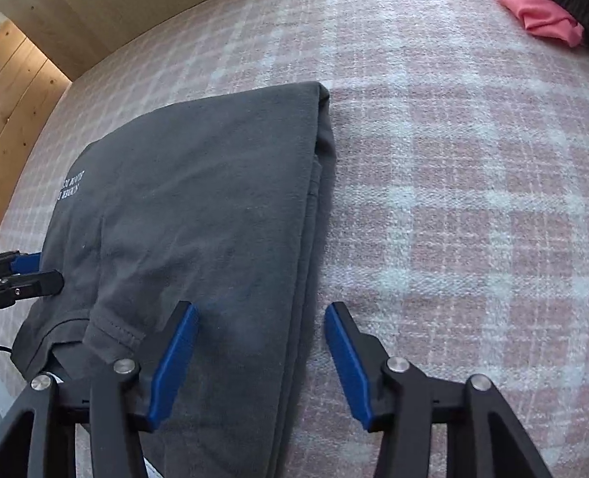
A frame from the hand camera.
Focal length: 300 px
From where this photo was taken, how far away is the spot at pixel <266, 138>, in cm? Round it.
15 centimetres
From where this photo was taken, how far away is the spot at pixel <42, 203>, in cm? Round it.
30 centimetres
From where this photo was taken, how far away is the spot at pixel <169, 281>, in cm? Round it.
14 centimetres
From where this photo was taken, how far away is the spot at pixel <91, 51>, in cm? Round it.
40 centimetres
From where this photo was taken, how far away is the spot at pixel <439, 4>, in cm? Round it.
17 centimetres
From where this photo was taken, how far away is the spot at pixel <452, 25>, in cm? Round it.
16 centimetres
